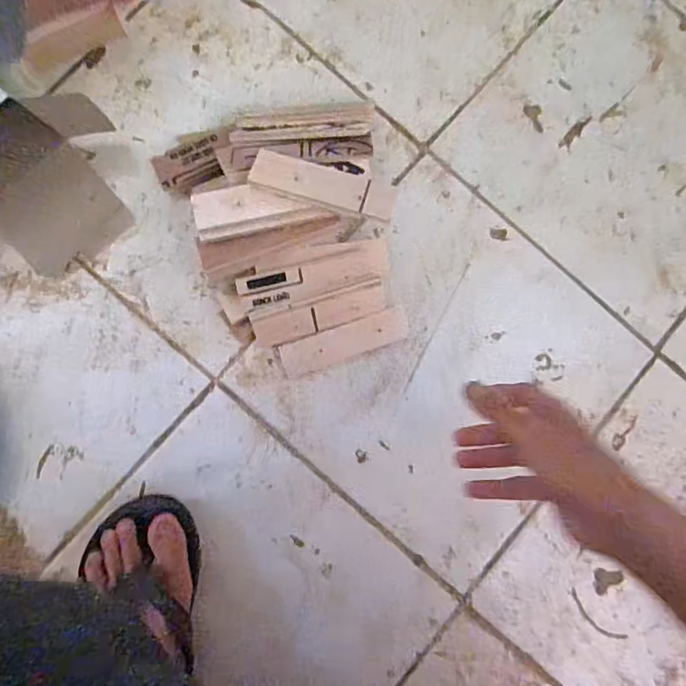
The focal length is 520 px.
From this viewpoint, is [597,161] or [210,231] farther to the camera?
[597,161]

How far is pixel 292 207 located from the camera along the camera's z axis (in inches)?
17.09

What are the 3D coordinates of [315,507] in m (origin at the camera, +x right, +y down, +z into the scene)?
(-0.025, 0.149, 0.476)

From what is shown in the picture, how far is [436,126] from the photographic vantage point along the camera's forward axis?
1.709 feet

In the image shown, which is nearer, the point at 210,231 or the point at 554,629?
the point at 210,231

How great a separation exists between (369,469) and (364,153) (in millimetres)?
280

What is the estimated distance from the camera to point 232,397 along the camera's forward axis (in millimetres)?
483

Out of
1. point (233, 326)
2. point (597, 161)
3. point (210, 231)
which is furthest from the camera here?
point (597, 161)

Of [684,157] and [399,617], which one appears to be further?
[684,157]

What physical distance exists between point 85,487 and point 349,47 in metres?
0.487

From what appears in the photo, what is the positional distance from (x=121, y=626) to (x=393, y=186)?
1.469 feet

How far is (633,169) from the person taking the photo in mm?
532

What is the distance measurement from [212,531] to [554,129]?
1.673 ft

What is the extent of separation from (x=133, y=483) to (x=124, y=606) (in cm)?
9.9

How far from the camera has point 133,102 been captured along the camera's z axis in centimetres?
50.3

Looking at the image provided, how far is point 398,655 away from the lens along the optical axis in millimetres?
469

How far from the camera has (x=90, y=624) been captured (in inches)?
15.77

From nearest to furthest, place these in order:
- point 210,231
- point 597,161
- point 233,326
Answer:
point 210,231 < point 233,326 < point 597,161

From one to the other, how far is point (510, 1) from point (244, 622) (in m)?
0.651

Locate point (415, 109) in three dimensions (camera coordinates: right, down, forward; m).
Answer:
(0.072, -0.232, 0.520)

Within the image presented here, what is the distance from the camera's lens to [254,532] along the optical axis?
1.529 ft

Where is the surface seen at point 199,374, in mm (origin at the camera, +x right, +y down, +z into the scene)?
(-132, 29, 482)

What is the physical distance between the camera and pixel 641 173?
532 mm
